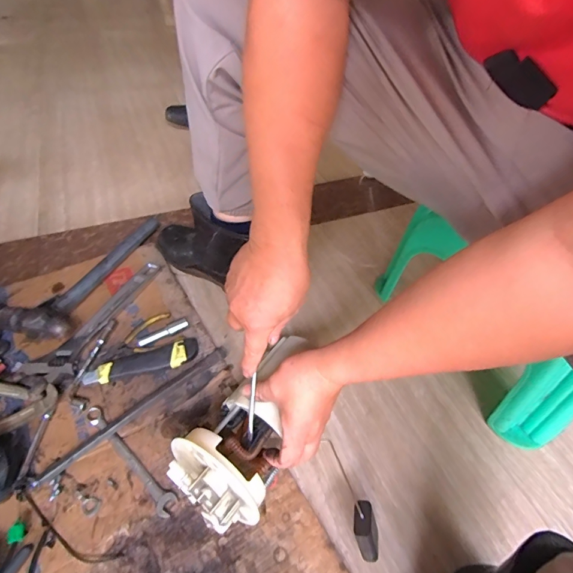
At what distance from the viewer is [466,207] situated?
0.361 metres

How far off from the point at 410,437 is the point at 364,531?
17.7 cm

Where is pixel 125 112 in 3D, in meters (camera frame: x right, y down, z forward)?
(-0.524, -0.567, 1.245)

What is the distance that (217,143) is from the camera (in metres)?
0.470

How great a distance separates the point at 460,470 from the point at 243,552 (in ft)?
0.956

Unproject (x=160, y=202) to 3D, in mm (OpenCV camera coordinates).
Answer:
(-290, -194, 883)

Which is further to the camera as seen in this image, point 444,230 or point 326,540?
point 444,230

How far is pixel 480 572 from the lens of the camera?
36.8 centimetres

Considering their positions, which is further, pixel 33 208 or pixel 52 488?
pixel 33 208

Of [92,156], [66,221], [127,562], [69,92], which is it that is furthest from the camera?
[69,92]

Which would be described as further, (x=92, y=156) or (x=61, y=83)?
(x=61, y=83)

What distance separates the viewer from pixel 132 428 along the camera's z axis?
0.506m

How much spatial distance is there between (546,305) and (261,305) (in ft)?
0.729

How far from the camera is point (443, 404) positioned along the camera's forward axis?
565mm

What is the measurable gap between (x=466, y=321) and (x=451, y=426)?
1.148 feet

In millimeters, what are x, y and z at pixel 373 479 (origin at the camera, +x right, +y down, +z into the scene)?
(110, 243, 481)

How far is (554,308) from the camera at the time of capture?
8.73 inches

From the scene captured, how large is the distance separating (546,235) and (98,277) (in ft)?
2.144

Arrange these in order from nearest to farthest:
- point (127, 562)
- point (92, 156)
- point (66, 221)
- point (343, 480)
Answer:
1. point (127, 562)
2. point (343, 480)
3. point (66, 221)
4. point (92, 156)

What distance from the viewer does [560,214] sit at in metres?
0.222

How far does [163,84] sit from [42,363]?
123.8 centimetres

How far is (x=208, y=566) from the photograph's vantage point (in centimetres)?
41.5
